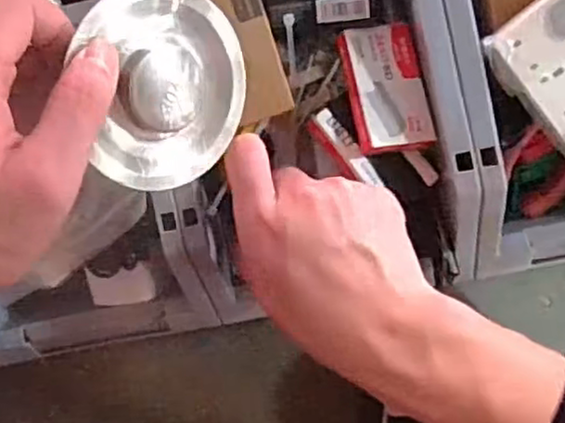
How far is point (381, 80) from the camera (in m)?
0.365
